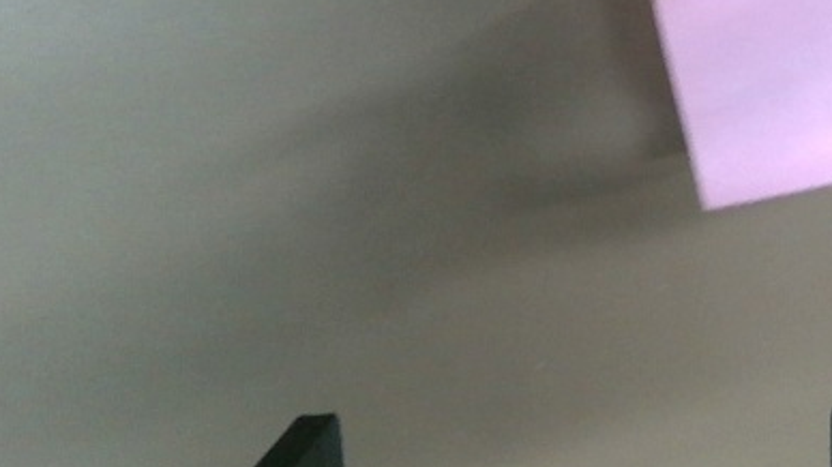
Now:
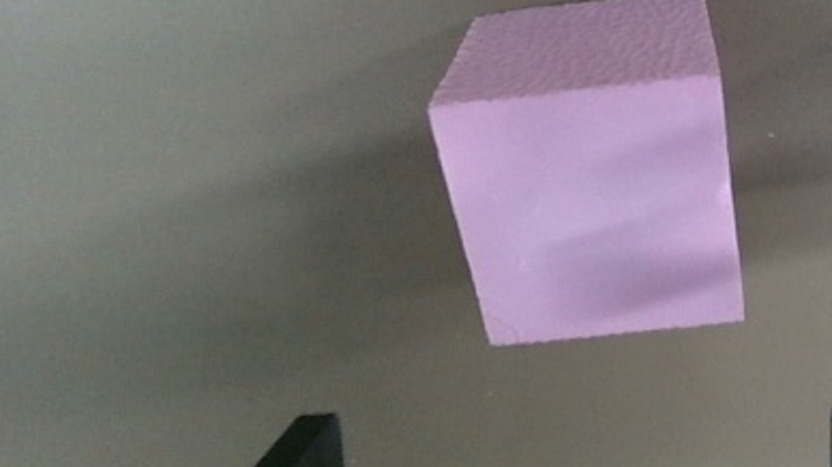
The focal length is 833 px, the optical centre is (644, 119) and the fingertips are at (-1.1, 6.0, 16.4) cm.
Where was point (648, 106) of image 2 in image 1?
out of view
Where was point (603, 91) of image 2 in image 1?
out of view
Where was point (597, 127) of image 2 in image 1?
out of view
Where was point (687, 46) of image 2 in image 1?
out of view
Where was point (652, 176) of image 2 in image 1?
out of view
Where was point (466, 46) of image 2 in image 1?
out of view
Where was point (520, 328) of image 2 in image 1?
[735, 187]
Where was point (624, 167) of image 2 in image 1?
[823, 32]
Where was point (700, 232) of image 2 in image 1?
out of view
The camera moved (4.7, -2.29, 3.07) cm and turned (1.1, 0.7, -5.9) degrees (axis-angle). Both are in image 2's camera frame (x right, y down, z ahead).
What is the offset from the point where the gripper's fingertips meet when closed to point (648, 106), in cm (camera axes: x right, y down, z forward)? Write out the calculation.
Match in image 1: out of view, so can't triangulate
Depth by eye ~ 16.9 cm
Right of the camera = (x - centre x) * depth / focal length = (648 - 644) * 16.9 / 833 = 0.1 cm
Down from the camera = (y - centre y) * depth / focal length = (106 - 119) * 16.9 / 833 = -0.3 cm
Offset = (right, down, depth) - fingertips = (0.1, -0.3, 16.9) - (-1.1, 6.0, 16.4) = (1.2, -6.3, 0.5) cm
Is that point where the fingertips would close? no
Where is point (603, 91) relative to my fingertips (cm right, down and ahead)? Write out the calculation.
Match in image 1: out of view, so can't triangulate
Depth by eye ~ 16.8 cm
Right of the camera = (x - centre x) * depth / focal length = (603 - 644) * 16.8 / 833 = -0.8 cm
Down from the camera = (y - centre y) * depth / focal length = (91 - 119) * 16.8 / 833 = -0.6 cm
Offset = (right, down, depth) - fingertips = (-0.8, -0.6, 16.8) - (-1.1, 6.0, 16.4) = (0.3, -6.6, 0.4) cm
Is that point where the fingertips would close? no
